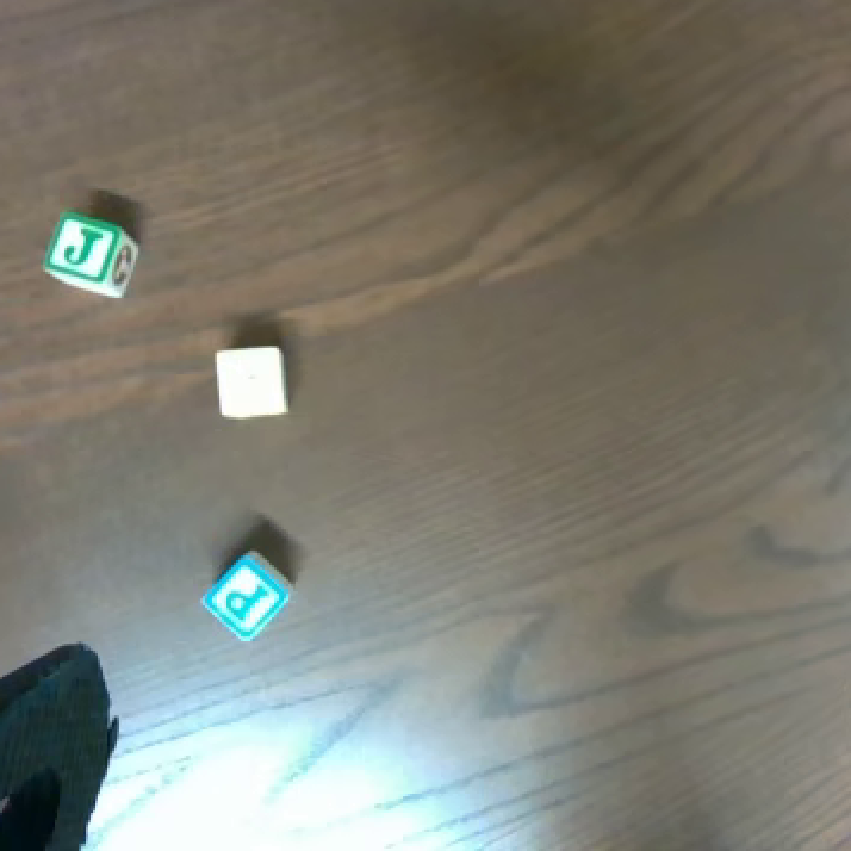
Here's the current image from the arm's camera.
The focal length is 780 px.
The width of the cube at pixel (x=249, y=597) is 34 mm.
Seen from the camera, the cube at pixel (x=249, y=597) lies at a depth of 369 mm.
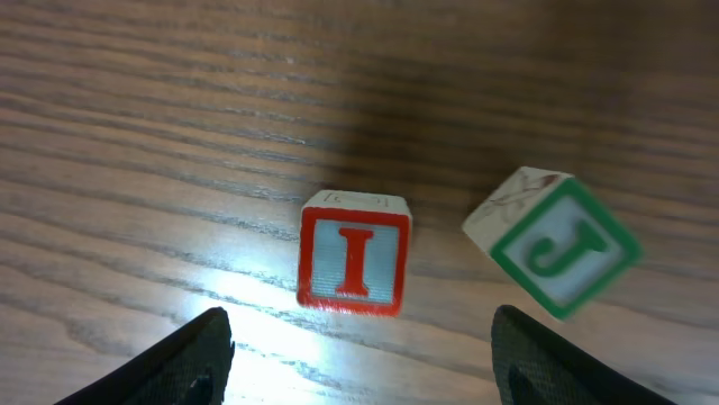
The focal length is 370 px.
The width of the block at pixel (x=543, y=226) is 41 mm.
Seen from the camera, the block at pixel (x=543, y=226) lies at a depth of 96 mm.
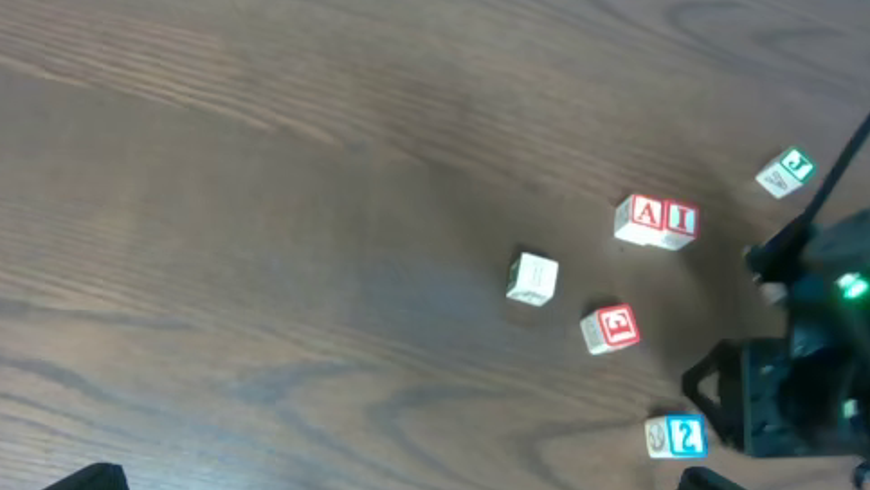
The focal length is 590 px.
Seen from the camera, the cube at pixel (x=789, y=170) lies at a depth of 524 mm.
